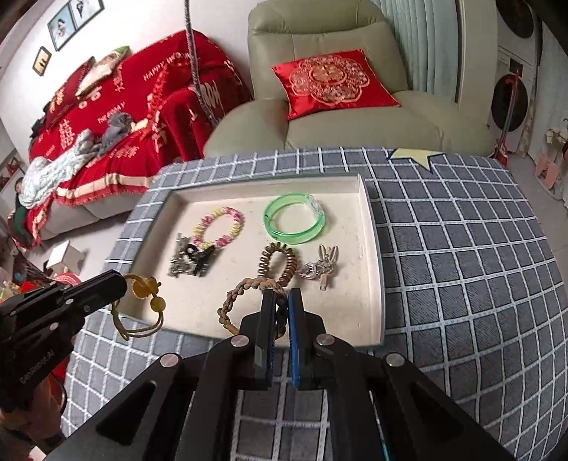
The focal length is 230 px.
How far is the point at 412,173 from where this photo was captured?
315 millimetres

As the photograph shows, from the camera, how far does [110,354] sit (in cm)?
20.3

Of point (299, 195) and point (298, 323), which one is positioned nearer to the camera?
point (298, 323)

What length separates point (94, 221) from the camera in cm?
115.8

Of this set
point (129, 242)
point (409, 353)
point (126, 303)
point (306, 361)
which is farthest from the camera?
point (129, 242)

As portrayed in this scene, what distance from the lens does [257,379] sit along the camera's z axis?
0.063m

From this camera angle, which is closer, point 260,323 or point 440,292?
point 260,323

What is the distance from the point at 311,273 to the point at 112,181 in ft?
3.709

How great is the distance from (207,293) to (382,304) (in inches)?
7.16

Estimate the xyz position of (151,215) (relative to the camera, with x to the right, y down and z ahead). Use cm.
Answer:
(-23.3, -2.8, 35.3)

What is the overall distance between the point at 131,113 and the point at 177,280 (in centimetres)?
153.3

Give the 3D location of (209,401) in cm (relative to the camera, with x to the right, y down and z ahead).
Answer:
(-2.1, 4.8, 4.8)

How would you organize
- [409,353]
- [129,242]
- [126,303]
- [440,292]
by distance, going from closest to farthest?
1. [409,353]
2. [440,292]
3. [126,303]
4. [129,242]

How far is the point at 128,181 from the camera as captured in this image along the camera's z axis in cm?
89.3

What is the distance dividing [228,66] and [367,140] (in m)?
1.098

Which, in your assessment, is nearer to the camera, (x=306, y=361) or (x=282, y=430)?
(x=306, y=361)

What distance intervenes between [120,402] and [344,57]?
1.091 m

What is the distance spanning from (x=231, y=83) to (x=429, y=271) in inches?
53.80

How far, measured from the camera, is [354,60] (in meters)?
0.725

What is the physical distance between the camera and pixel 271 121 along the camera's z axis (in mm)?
686

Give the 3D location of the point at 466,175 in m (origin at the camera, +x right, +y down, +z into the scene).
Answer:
(0.317, -0.098, 0.294)

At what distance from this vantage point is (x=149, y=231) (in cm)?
28.7

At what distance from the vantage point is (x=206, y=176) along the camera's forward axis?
1.313 ft
